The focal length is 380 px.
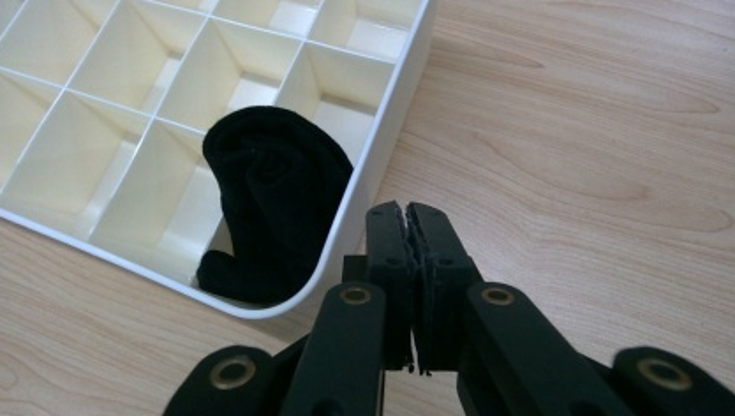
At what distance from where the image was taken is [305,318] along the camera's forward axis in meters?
0.206

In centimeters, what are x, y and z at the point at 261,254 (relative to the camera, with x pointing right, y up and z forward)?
(-4.4, -2.0, 16.1)

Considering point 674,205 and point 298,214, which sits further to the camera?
point 674,205

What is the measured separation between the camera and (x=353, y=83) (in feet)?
0.697

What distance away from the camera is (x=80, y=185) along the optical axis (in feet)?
0.763

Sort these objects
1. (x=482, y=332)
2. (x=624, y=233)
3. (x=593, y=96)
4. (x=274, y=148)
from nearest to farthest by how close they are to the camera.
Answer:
(x=482, y=332) < (x=274, y=148) < (x=624, y=233) < (x=593, y=96)

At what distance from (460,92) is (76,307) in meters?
0.259

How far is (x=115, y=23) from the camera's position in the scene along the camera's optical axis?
0.220m

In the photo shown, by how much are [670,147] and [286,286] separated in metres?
0.217

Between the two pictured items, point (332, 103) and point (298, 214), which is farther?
point (332, 103)

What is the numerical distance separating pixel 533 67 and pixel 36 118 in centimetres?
31.9

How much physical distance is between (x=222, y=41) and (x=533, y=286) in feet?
0.723

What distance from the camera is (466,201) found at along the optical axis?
0.700 ft

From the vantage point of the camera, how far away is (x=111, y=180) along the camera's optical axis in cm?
24.3

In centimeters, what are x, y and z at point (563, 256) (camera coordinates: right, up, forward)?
(10.3, -2.6, 20.0)

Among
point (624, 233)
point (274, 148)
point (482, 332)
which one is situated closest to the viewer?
point (482, 332)

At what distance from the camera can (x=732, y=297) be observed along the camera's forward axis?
0.186 m

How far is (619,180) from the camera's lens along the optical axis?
0.679ft

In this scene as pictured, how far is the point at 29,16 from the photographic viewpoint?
9.08 inches

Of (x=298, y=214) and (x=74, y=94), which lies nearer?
(x=298, y=214)

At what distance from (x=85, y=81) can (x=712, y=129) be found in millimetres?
351

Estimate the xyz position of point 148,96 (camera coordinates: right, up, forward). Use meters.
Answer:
(-0.147, 0.075, 0.257)

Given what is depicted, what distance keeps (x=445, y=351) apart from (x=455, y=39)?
0.710 feet
